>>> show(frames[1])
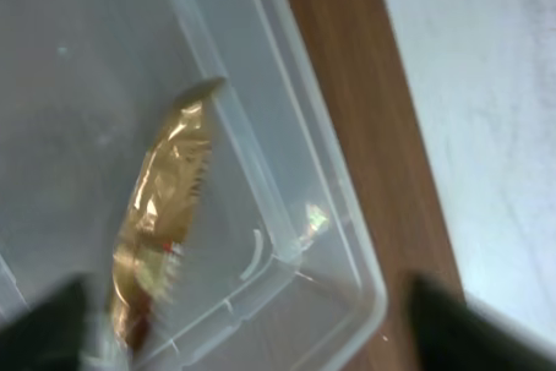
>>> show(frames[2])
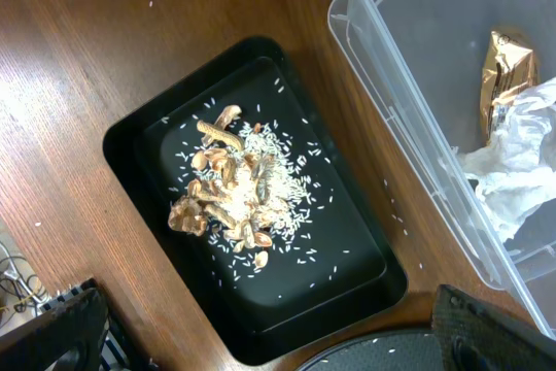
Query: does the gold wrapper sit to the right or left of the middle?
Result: Right.
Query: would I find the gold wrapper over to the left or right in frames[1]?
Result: Left.
